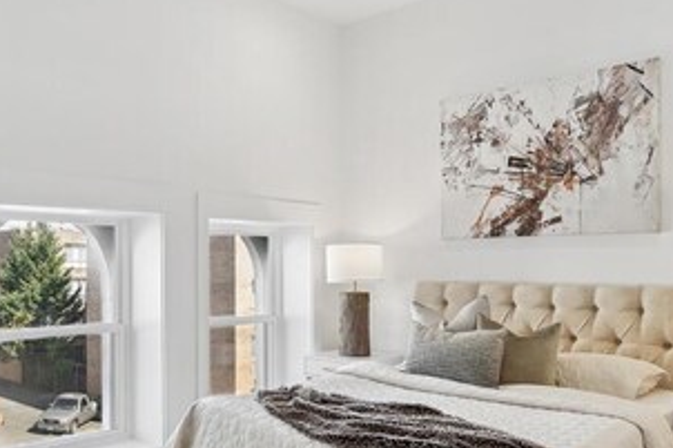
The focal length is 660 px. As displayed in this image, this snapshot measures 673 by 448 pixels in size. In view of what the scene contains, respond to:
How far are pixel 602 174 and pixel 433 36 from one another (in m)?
1.39

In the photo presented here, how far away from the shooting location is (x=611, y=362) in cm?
327

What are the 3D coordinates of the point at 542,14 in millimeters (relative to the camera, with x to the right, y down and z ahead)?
(1106, -1158, 4041)

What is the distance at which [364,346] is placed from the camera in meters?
4.20

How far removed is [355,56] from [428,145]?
35.9 inches

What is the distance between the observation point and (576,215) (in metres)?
3.80

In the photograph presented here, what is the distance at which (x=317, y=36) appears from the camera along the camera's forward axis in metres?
4.67

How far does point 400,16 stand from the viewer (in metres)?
4.59

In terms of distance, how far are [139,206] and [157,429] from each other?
1231mm

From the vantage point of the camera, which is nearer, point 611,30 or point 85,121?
point 85,121

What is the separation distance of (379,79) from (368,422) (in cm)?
285

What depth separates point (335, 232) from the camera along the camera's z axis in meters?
4.71

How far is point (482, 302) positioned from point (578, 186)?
82 cm

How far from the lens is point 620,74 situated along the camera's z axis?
3.75 meters

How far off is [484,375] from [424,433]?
3.16ft

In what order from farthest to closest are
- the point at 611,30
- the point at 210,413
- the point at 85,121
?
1. the point at 611,30
2. the point at 85,121
3. the point at 210,413

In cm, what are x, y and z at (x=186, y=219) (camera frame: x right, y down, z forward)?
(-84, -2, 357)

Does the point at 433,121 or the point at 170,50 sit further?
the point at 433,121

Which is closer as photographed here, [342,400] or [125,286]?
[342,400]

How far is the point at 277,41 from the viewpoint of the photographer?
433 centimetres

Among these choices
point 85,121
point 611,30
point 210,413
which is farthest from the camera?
point 611,30

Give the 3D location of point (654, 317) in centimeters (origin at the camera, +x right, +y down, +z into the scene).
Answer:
(149, 47, 349)

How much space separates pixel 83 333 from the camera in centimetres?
334
